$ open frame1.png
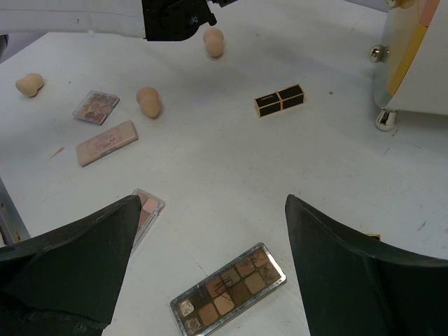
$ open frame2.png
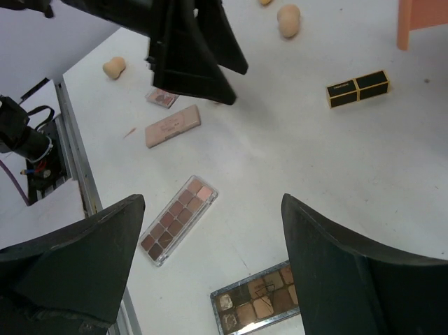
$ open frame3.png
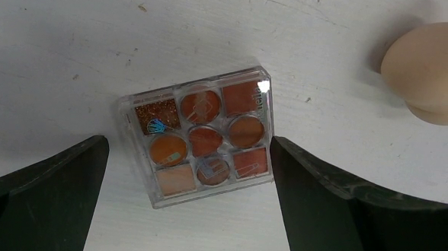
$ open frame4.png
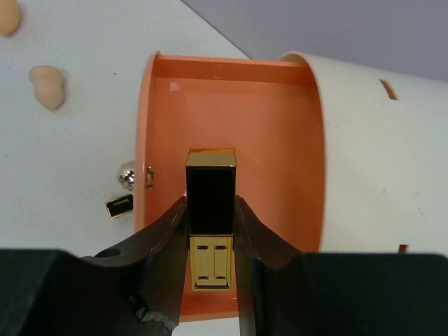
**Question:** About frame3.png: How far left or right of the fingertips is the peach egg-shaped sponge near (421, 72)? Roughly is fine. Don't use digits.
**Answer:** right by ten centimetres

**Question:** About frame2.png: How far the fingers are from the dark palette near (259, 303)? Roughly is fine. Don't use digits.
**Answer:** twenty centimetres

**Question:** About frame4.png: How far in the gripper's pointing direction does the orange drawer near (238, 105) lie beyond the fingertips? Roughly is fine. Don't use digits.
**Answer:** nine centimetres

